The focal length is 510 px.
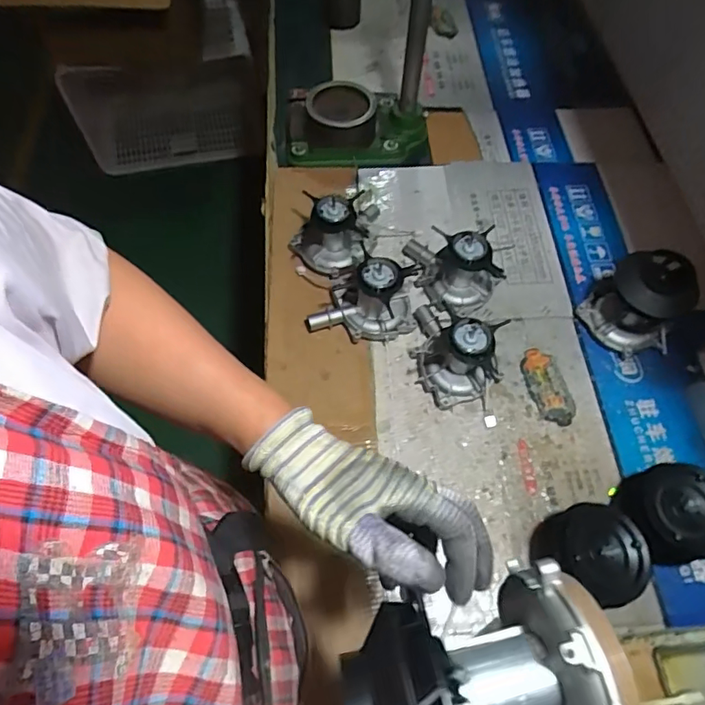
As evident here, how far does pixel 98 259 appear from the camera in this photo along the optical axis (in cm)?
33.0

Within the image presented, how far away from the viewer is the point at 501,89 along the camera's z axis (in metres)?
1.059

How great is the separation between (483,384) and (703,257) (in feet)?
1.593

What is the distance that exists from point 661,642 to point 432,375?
0.407 metres

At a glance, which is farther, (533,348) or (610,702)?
(533,348)

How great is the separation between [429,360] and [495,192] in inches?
14.68

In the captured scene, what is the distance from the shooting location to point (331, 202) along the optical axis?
76.1cm

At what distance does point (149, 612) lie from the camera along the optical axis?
7.70 inches

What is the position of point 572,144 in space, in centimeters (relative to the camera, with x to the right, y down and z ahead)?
(42.0, -39.6, 97.8)

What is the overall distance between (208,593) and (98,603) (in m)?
0.049

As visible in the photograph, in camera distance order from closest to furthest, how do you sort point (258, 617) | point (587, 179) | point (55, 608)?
point (55, 608)
point (258, 617)
point (587, 179)

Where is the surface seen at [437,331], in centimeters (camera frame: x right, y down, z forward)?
(12.5, -3.0, 74.9)

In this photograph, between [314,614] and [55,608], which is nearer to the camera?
[55,608]

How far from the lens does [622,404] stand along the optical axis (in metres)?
0.734

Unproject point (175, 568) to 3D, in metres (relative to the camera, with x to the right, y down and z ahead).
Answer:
(-0.069, 0.084, 0.199)

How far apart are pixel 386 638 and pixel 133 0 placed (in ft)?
4.764

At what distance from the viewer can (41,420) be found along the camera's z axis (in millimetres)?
178

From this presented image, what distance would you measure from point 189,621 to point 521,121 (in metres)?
1.058

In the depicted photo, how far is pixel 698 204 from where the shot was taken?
870 mm

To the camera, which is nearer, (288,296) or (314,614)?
(314,614)

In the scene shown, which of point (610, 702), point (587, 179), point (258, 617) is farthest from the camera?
point (587, 179)

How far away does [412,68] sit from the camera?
867 millimetres

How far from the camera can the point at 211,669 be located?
21.0cm
